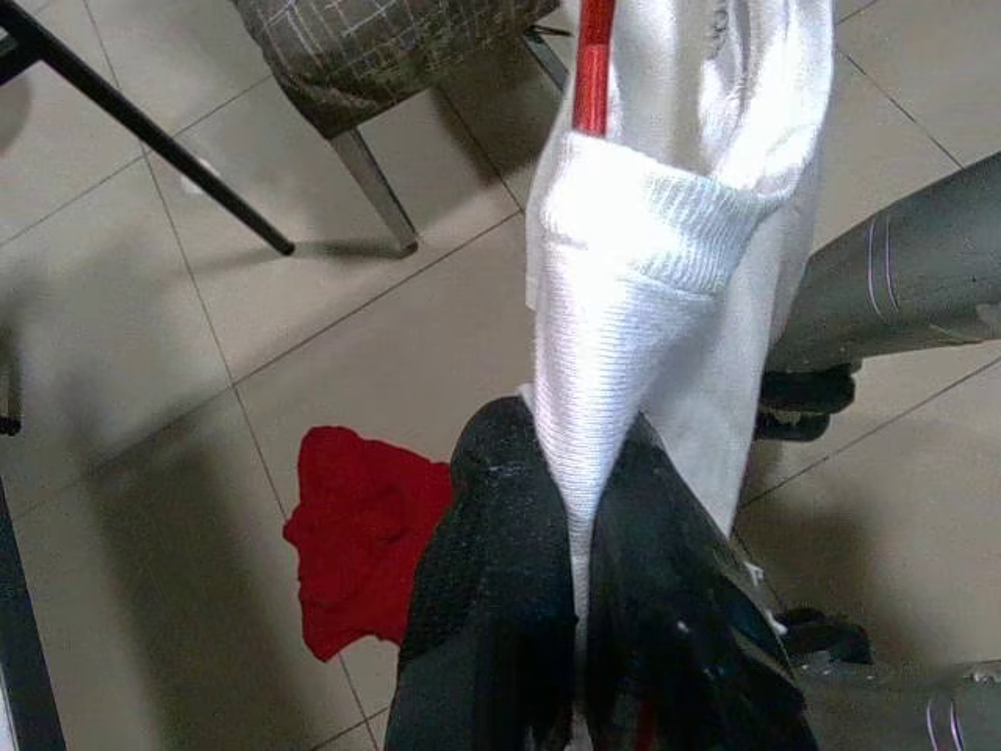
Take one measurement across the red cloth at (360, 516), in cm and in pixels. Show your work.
Actual size ≈ 31.5 cm
Edge pixels: (313, 653), (386, 443)
Apparent size = sqrt((386 - 313)^2 + (653 - 443)^2) = 222 px
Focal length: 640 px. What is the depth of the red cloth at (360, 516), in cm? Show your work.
Depth = focal length * actual size / apparent size = 640 * 31.5 / 222 = 90.8 cm
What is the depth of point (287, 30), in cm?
64.6
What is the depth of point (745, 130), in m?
0.082
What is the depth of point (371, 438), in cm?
97.0
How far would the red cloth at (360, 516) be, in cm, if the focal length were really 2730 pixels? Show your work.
Depth = focal length * actual size / apparent size = 2730 * 31.5 / 222 = 387.4 cm
